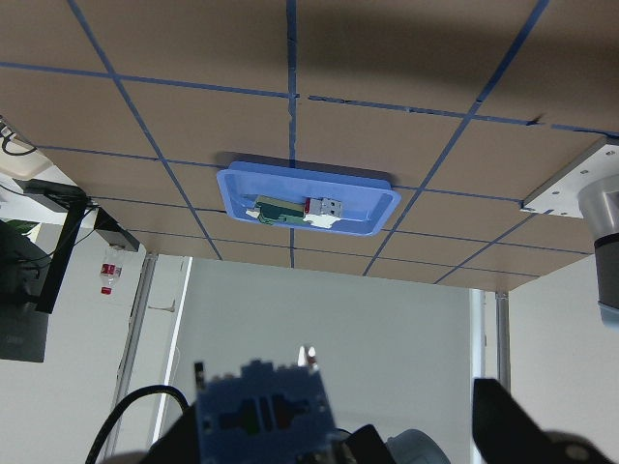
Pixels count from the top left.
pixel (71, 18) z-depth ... 49.9 cm
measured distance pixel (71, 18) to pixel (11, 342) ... 94.4 cm
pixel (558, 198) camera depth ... 78.4 cm
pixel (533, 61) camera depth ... 49.4 cm
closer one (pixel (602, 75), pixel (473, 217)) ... pixel (602, 75)
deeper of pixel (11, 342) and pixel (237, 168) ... pixel (11, 342)
